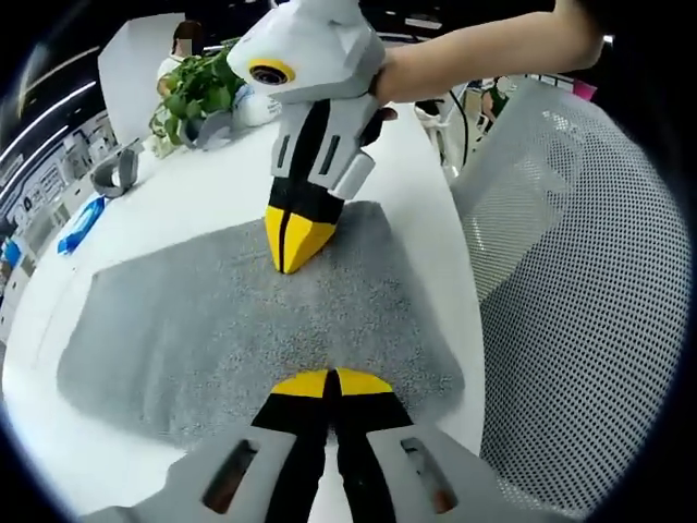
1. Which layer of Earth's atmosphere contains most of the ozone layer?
Most of the ozone layer is in the stratosphere.
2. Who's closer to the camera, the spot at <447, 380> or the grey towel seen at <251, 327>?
The spot at <447, 380> is nearer.
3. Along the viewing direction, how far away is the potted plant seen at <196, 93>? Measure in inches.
That's 14.6 inches.
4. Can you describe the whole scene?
A wide-angle view shows a grey cloth spread on a white table, with a yellow-tipped gripper in the foreground and a second one held by a person's hand reaching in from the upper right. A leafy green plant stands towards the back of the table, and a chair with a mesh back is on the right. Behind the table are a person and a cluttered indoor workspace.
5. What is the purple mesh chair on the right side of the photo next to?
The mesh chair is not purple but whitish grey, and it is next to the table.
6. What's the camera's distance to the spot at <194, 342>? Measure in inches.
5.1 inches from the camera.
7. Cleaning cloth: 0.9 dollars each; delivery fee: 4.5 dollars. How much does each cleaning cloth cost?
Each cleaning cloth costs 0.9 dollars.
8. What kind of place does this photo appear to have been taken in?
It appears to be an indoor workspace, such as a lab or office, with strip lights on the ceiling.
